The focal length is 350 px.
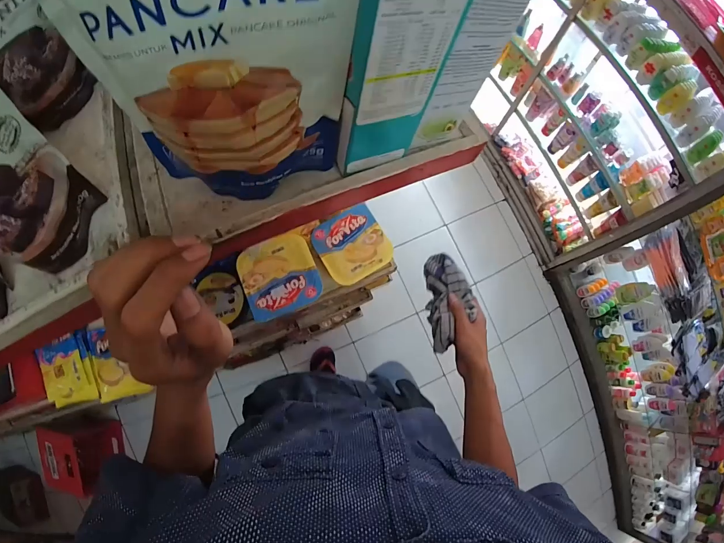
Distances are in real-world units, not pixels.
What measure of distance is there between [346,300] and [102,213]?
2.690ft

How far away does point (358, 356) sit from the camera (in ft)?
4.618

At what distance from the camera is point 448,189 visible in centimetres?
156.1

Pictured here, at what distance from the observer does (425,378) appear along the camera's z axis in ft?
4.305

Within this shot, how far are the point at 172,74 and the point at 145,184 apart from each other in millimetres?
117

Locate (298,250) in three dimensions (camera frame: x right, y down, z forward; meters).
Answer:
(-0.092, -0.030, 0.505)

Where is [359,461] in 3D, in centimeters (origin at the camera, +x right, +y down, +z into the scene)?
(0.0, 16.0, 26.6)

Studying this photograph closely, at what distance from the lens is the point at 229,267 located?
52.6 centimetres

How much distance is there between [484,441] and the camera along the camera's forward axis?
1.481 feet

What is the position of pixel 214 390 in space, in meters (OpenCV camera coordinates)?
(-0.624, 0.522, 1.363)

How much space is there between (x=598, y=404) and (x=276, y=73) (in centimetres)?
193.1

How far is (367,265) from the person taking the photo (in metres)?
0.562

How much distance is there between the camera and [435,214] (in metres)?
1.535

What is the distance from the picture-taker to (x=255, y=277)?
0.495 meters

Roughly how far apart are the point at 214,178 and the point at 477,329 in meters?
0.500

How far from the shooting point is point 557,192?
1.392 metres

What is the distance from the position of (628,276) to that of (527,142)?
2.919 feet
